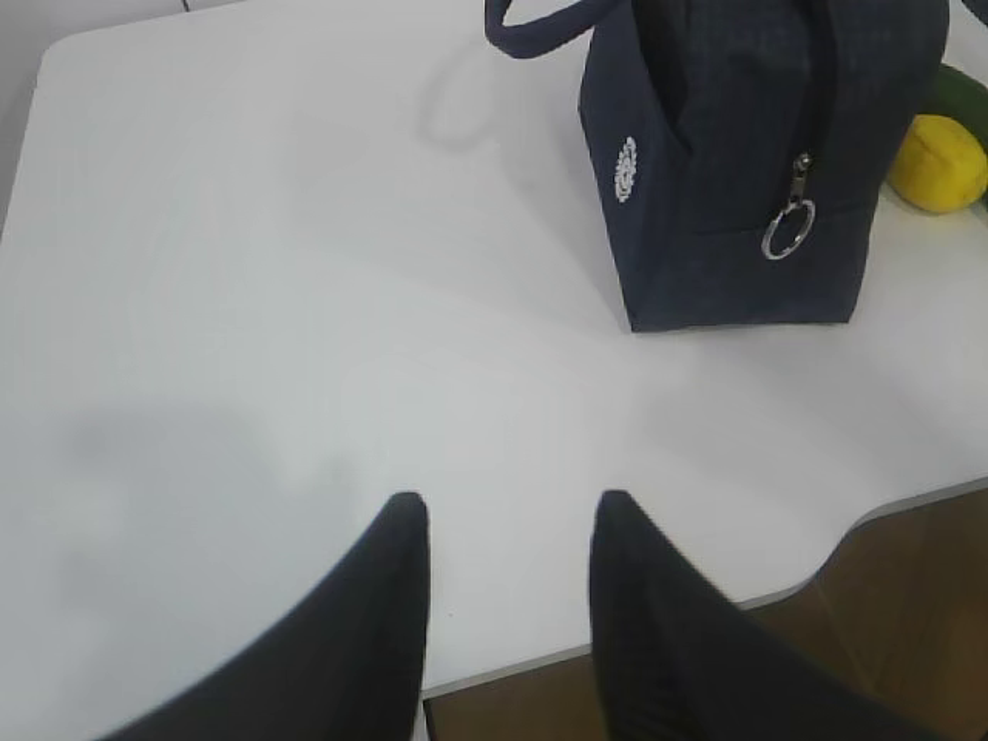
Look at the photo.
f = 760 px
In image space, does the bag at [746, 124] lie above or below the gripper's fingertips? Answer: above
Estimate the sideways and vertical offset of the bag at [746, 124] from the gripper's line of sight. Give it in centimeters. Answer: 9.8 to the right; 4.9 up
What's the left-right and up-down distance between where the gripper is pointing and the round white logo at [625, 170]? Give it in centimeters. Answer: 6.6 to the right; 1.7 up
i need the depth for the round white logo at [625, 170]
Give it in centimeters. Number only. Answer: 40.9
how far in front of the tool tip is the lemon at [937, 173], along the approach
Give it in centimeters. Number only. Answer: 35.3
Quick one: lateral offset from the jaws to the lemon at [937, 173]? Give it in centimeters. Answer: 25.2 to the right
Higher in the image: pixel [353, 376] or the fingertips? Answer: pixel [353, 376]
